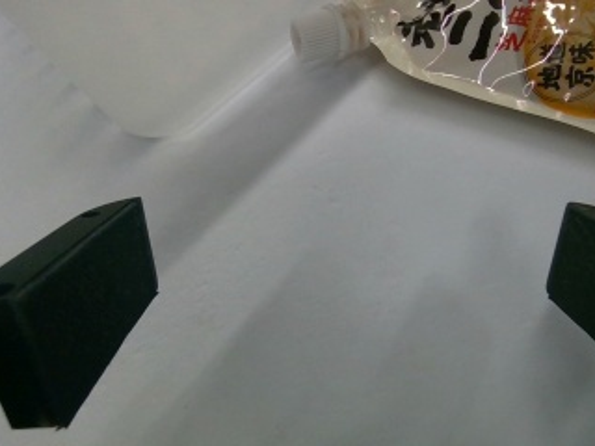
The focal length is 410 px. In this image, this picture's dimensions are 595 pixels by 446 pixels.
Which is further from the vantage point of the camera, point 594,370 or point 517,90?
point 517,90

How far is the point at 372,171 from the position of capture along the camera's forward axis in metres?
0.142

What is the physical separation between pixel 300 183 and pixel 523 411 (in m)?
0.097

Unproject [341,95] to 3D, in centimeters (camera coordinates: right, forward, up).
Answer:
(1.8, 16.1, 5.1)

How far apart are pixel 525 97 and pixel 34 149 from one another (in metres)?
0.202

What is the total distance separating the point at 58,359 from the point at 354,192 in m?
0.100

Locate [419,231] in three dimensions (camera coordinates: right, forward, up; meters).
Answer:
(0.040, 0.128, -0.003)

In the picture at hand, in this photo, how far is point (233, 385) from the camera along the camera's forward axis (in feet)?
0.394

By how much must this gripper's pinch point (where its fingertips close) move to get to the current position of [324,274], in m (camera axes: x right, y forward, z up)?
(-0.008, 0.019, -0.014)

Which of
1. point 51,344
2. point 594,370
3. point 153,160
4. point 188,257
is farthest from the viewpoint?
point 153,160

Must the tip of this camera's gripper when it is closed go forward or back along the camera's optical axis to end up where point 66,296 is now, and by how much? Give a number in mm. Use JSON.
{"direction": "back", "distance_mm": 44}

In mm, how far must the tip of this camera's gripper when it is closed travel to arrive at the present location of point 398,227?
26

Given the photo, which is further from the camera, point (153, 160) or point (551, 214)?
point (153, 160)

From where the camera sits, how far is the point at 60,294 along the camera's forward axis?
0.065 meters

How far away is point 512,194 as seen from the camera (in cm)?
12.7

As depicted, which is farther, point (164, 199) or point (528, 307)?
point (164, 199)

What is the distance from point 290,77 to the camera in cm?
17.2

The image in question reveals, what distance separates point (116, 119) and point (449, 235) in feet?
0.424

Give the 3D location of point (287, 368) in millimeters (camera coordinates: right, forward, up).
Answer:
(-3, 119, -43)

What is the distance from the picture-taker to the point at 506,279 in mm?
115

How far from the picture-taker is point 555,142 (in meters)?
0.131

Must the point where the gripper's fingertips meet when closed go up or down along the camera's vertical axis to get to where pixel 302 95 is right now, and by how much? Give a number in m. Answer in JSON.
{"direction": "up", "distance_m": 0.054}

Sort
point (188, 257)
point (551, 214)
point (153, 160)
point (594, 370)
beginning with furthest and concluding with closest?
point (153, 160) > point (188, 257) > point (551, 214) > point (594, 370)

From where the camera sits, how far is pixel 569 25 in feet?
0.424

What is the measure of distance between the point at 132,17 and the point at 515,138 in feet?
0.424

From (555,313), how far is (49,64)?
250 mm

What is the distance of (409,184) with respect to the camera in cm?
13.7
